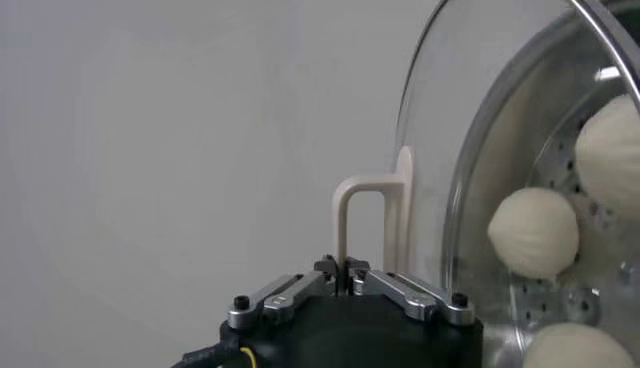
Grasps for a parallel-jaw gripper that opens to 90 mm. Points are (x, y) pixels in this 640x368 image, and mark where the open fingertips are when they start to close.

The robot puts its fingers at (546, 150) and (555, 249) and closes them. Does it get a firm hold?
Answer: No

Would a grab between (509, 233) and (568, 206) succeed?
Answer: Yes

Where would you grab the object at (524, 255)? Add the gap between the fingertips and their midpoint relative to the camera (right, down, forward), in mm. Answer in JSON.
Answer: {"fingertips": [[534, 180], [534, 284]], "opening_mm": 89, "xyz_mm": [180, 37, 278]}

